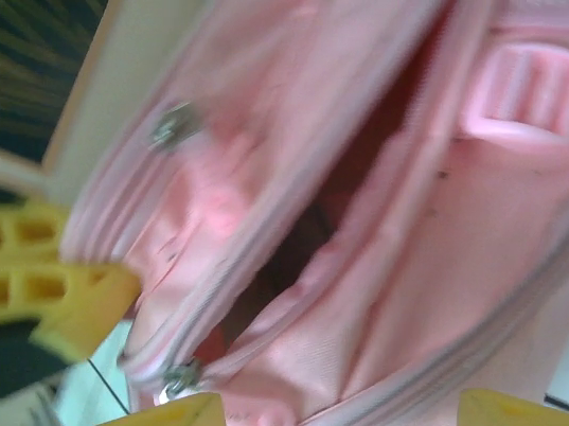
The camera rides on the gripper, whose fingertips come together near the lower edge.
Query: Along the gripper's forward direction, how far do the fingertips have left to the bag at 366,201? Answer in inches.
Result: approximately 2.4 inches
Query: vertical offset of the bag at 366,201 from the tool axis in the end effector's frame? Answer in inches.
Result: up 1.1 inches
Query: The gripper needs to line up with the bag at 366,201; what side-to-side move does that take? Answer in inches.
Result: right 0.3 inches
